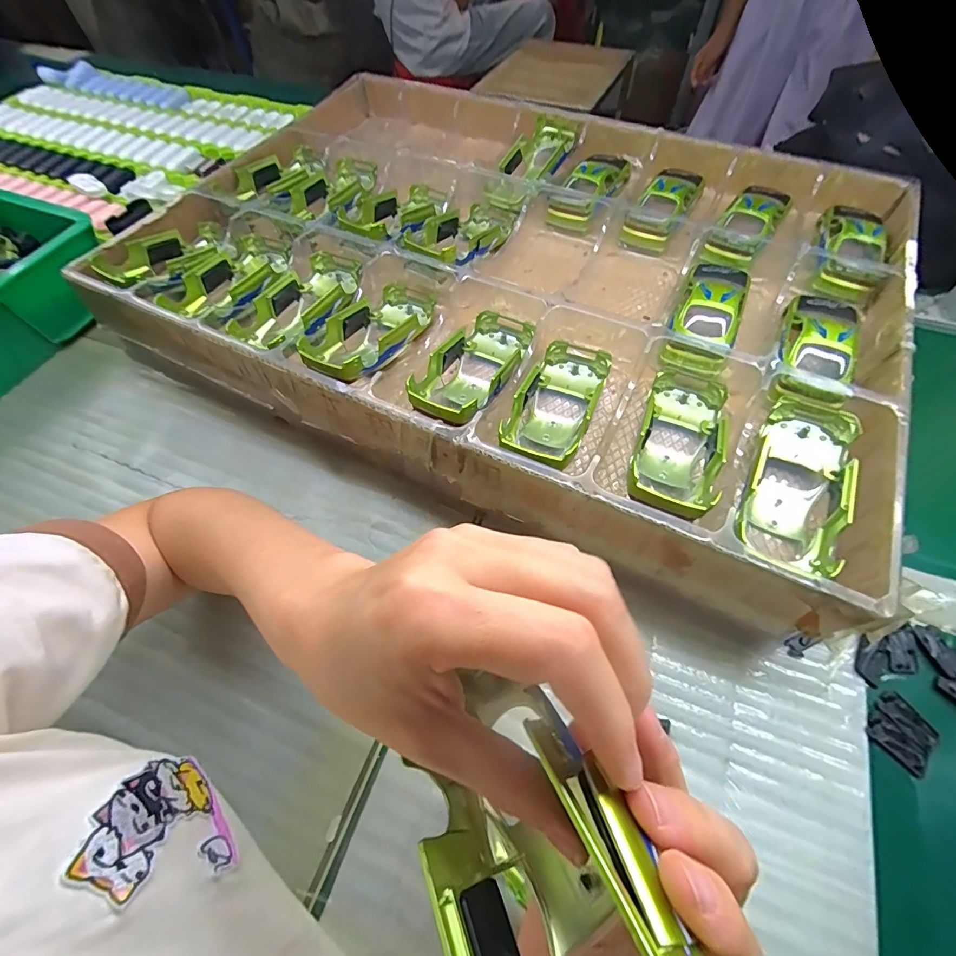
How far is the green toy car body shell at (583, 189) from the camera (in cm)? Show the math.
Edge pixels: (616, 157), (555, 226)
Physical span ≈ 9.9 cm
Apparent span = √((616 − 555)² + (226 − 157)²) = 92 px
Focal length ≈ 430 px
Distance from the camera = focal length × physical span ÷ apparent span = 430 × 9.9 ÷ 92 = 46.3 cm
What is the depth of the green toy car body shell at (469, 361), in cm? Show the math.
Edge pixels: (423, 413), (518, 320)
Physical span ≈ 10.4 cm
Apparent span = √((518 − 423)² + (413 − 320)²) = 133 px
Distance from the camera = focal length × physical span ÷ apparent span = 430 × 10.4 ÷ 133 = 33.6 cm
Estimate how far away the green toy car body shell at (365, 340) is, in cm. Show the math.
Edge pixels: (316, 370), (429, 295)
Physical span ≈ 11.3 cm
Apparent span = √((429 − 316)² + (370 − 295)²) = 136 px
Distance from the camera = focal length × physical span ÷ apparent span = 430 × 11.3 ÷ 136 = 35.7 cm
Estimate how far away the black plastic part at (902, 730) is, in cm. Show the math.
Edge pixels: (869, 705), (930, 757)
Physical span ≈ 5.0 cm
Apparent span = √((930 − 869)² + (757 − 705)²) = 80 px
Distance from the camera = focal length × physical span ÷ apparent span = 430 × 5.0 ÷ 80 = 26.9 cm
